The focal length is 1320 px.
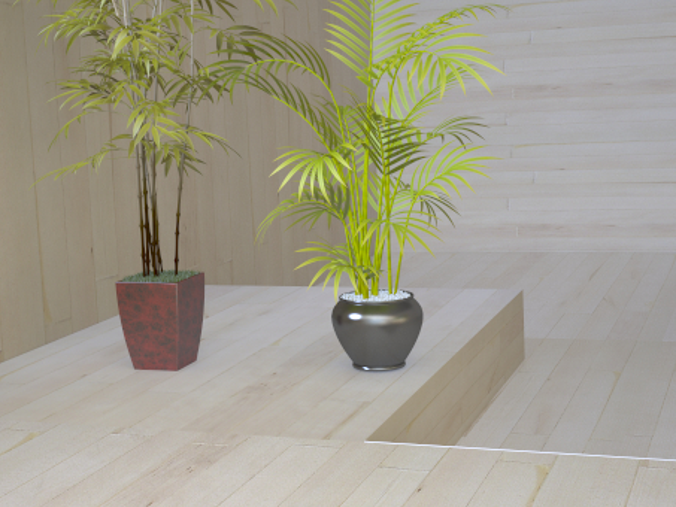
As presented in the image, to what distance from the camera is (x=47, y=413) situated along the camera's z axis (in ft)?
11.1

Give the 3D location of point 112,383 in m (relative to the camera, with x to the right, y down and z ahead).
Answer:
(-0.64, 0.37, 3.70)

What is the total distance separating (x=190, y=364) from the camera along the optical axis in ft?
12.9

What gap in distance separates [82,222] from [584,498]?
2428 millimetres

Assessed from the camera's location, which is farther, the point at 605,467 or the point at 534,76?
the point at 534,76

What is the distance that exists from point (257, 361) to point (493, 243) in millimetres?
4130

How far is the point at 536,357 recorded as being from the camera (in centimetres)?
506

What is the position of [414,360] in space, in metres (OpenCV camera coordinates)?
(0.22, 0.31, 3.88)

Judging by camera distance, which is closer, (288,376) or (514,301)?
(288,376)

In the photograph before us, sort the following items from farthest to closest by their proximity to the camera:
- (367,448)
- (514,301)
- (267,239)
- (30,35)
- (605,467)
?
(267,239) → (514,301) → (30,35) → (367,448) → (605,467)

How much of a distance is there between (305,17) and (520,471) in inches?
171

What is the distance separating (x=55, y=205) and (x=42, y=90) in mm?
387

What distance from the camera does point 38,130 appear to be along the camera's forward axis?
4.25 meters

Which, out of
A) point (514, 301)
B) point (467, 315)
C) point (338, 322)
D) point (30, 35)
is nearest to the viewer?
point (338, 322)

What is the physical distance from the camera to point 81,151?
4528 millimetres

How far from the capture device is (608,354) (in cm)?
508

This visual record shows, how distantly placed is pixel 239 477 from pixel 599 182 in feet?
17.0

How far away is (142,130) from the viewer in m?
3.64

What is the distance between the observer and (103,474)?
2853mm

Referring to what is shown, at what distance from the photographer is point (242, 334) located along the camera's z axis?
171 inches

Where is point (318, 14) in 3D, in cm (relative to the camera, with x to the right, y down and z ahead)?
(-10, -127, 698)

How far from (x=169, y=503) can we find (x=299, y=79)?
4.27 m

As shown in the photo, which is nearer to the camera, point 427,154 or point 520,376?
point 520,376
